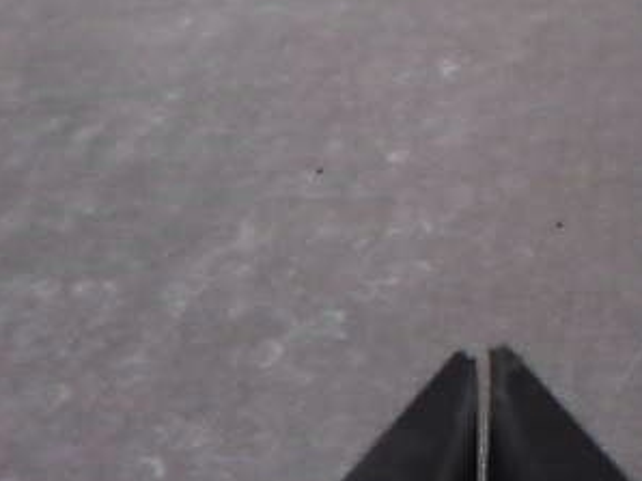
The camera sees the point at (203, 328) at a depth of 429 mm.
The z-distance from the camera to the point at (627, 259) is 400 mm.
In the real scene, the point at (455, 33) and the point at (203, 328) are separated by 265 mm, point to point.
Between the point at (145, 417) and the point at (477, 126), the more distant from the lens is the point at (477, 126).
Looking through the camera, the point at (567, 44) is about 554 mm away.
